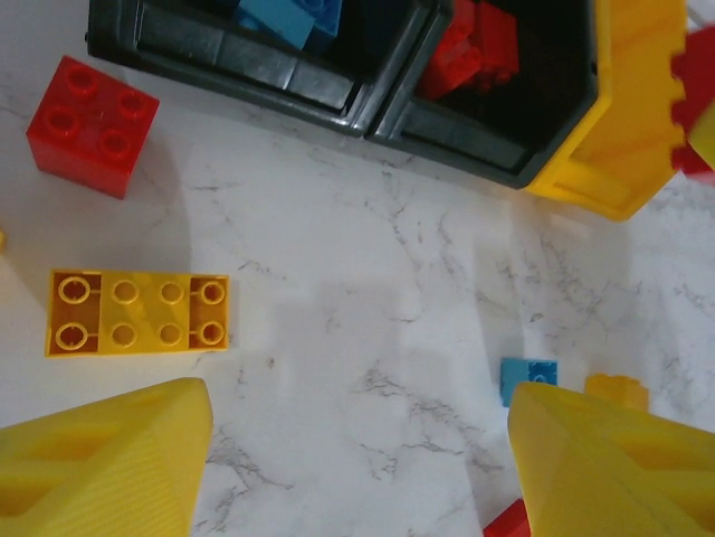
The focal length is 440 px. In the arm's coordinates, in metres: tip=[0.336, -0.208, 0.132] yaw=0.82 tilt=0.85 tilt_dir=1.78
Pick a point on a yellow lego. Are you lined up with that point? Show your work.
Yellow lego: at (105, 312)
Going straight down, the gripper lands at: (213, 364)
Offset right in the picture ≈ -0.046 m
Offset up in the picture ≈ 0.021 m
Picture right, in the arm's axes = (cos(yaw), sin(yaw)) = (cos(0.82), sin(0.82)) = (0.682, 0.731)
Picture up, in the arm's axes = (-sin(yaw), cos(yaw)) = (-0.731, 0.682)
Move = offset right × picture right + offset up × picture up = -0.046 × (0.682, 0.731) + 0.021 × (-0.731, 0.682) = (-0.047, -0.019) m
New position = tip + move = (0.336, -0.208) + (-0.047, -0.019) = (0.289, -0.227) m
Length of the move = √((-0.047)² + (-0.019)²) = 0.051 m
Lined up (within 0.02 m)? 0.051 ≥ 0.02, so no
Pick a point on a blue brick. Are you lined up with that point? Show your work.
Blue brick: at (517, 369)
Going straight down, the gripper lands at: (213, 364)
Offset right in the picture ≈ 0.187 m
Offset up in the picture ≈ -0.006 m
Picture right, in the arm's axes = (cos(yaw), sin(yaw)) = (cos(0.82), sin(0.82)) = (0.682, 0.731)
Picture up, in the arm's axes = (-sin(yaw), cos(yaw)) = (-0.731, 0.682)
Move = offset right × picture right + offset up × picture up = 0.187 × (0.682, 0.731) + (-0.006) × (-0.731, 0.682) = (0.132, 0.133) m
New position = tip + move = (0.336, -0.208) + (0.132, 0.133) = (0.468, -0.075) m
Length of the move = √(0.132² + 0.133²) = 0.187 m
Lined up (within 0.02 m)? 0.187 ≥ 0.02, so no
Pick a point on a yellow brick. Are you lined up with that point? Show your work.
Yellow brick: at (621, 391)
Going straight down, the gripper lands at: (213, 364)
Offset right in the picture ≈ 0.284 m
Offset up in the picture ≈ -0.025 m
Picture right, in the arm's axes = (cos(yaw), sin(yaw)) = (cos(0.82), sin(0.82)) = (0.682, 0.731)
Picture up, in the arm's axes = (-sin(yaw), cos(yaw)) = (-0.731, 0.682)
Move = offset right × picture right + offset up × picture up = 0.284 × (0.682, 0.731) + (-0.025) × (-0.731, 0.682) = (0.212, 0.191) m
New position = tip + move = (0.336, -0.208) + (0.212, 0.191) = (0.548, -0.017) m
Length of the move = √(0.212² + 0.191²) = 0.285 m
Lined up (within 0.02 m)? 0.285 ≥ 0.02, so no
